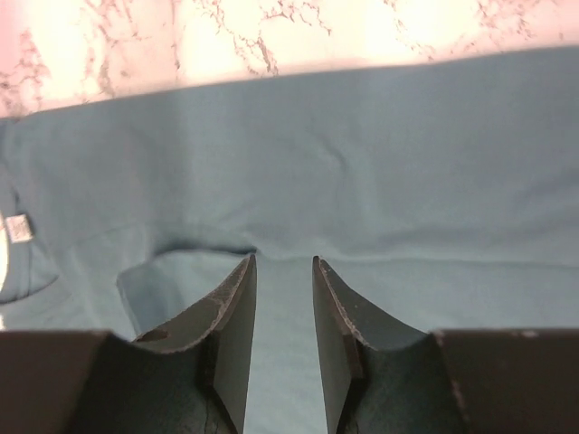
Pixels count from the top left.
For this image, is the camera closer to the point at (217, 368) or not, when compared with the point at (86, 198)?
Yep
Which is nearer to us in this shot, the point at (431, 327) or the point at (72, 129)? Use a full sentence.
Depth-wise, of the point at (431, 327) and the point at (72, 129), the nearer is the point at (431, 327).
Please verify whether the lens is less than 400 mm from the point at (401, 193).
Yep
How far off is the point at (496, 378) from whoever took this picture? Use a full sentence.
Looking through the camera, the point at (496, 378) is about 31 mm away.
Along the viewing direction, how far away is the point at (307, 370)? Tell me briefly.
The scene depth at the point at (307, 370) is 296 mm.
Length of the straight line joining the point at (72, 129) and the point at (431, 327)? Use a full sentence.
The straight-line distance between the point at (72, 129) and the point at (431, 327) is 355 mm.
